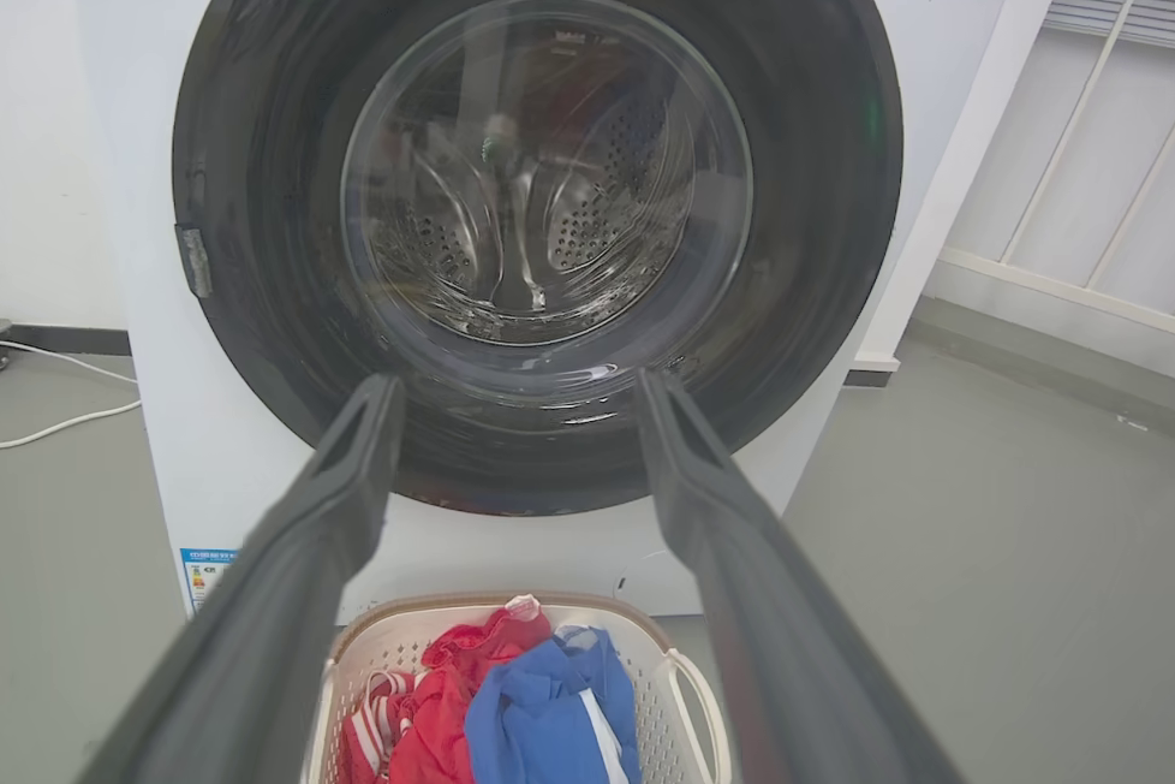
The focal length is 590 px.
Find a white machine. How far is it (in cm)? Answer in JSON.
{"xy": [499, 159], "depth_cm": 45.1}
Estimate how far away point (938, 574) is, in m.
0.865
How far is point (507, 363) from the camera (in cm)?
53.1
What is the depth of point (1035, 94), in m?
1.478
